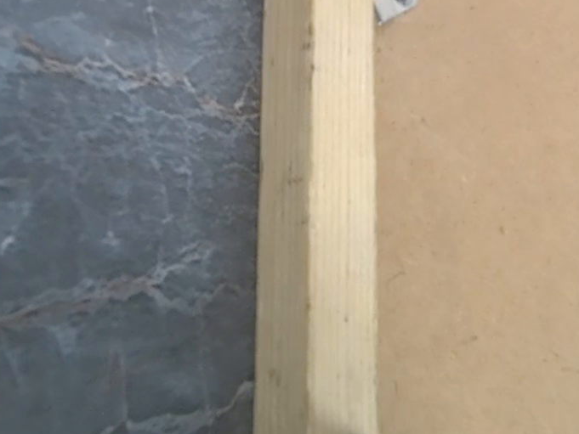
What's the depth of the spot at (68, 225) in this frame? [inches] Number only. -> 3.7
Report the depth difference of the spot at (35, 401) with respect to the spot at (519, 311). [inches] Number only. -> -1.4
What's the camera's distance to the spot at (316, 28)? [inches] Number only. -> 3.9
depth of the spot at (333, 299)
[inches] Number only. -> 3.7
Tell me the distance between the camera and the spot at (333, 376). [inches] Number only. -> 3.6
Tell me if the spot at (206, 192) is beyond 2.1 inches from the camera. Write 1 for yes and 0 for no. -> 1
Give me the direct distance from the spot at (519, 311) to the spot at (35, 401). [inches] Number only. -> 3.8
